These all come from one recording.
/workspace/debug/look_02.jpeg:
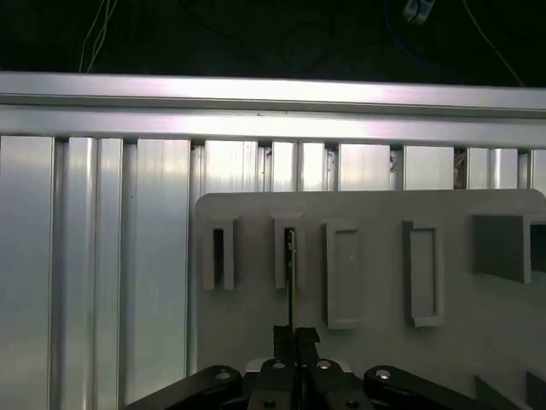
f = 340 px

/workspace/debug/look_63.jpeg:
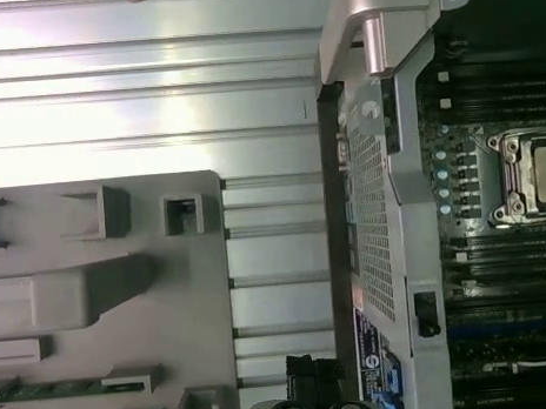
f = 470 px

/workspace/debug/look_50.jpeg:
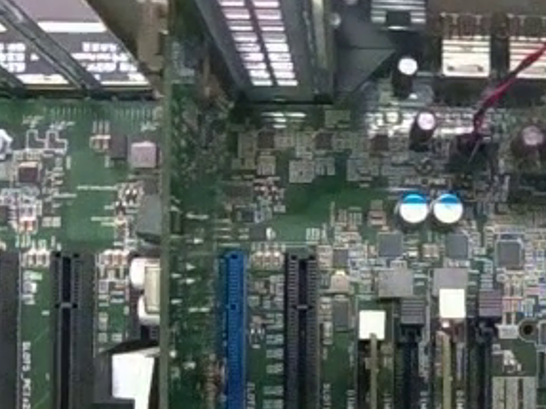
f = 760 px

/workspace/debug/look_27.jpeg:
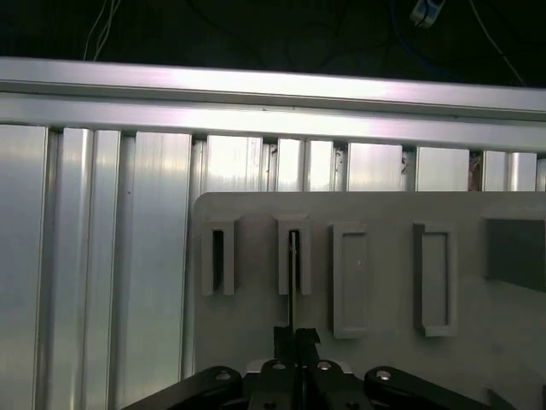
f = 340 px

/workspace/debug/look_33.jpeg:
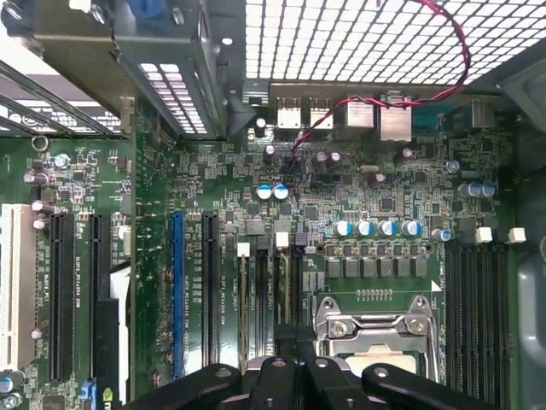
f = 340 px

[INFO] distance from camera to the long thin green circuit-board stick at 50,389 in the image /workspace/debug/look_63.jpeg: 14.0 inches.
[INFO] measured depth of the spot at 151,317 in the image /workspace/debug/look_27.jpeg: 7.4 inches.
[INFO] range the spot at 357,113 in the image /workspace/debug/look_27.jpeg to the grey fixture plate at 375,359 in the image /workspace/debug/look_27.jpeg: 5.4 inches.
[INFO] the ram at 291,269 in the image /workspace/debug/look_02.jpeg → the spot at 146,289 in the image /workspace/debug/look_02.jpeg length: 3.5 inches.
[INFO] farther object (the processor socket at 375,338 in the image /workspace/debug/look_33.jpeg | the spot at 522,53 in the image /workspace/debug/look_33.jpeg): The processor socket at 375,338 in the image /workspace/debug/look_33.jpeg.
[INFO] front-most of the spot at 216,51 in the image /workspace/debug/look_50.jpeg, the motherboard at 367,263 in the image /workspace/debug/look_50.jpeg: The spot at 216,51 in the image /workspace/debug/look_50.jpeg.
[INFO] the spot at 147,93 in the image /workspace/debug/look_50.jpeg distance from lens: 8.7 inches.
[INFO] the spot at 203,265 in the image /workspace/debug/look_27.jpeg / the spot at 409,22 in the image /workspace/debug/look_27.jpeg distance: 45.4 inches.
